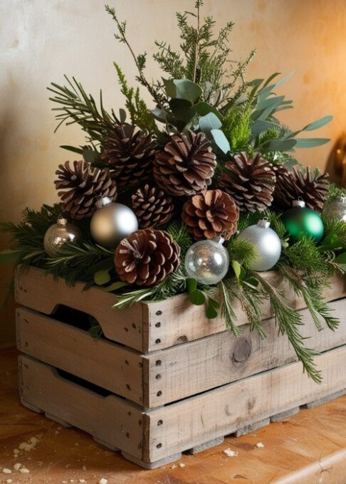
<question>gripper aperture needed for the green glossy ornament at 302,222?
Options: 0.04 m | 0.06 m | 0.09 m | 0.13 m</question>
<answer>0.06 m</answer>
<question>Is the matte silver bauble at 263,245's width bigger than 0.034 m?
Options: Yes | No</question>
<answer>Yes</answer>
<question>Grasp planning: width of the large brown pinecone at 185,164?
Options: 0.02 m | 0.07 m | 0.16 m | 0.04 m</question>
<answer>0.07 m</answer>
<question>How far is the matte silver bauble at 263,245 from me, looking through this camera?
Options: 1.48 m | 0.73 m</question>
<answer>1.48 m</answer>
